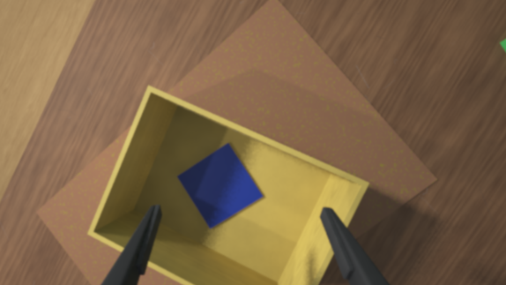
The gripper tips — how far from the bin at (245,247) in mm? Tell me briefly. -> 120mm away.
Is the surface at (177,90) less than 300mm away from the gripper tips or not? -> Yes
How far are the tips of the gripper jaws from the tile located at (219,185) in mm? Tell me briefly. -> roughly 102mm
Does the surface at (272,122) sit on the left-hand side of the gripper in this picture? -> No
how far is the surface at (272,122) in front of gripper along the direction its pointing
Measure in mm. Tell me briefly. -> That'd be 115mm.
